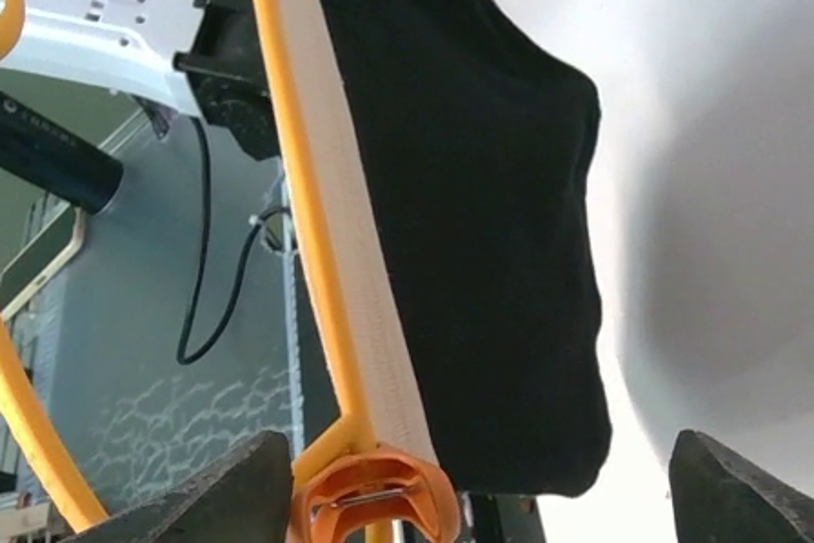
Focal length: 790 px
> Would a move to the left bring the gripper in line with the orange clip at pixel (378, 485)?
Yes.
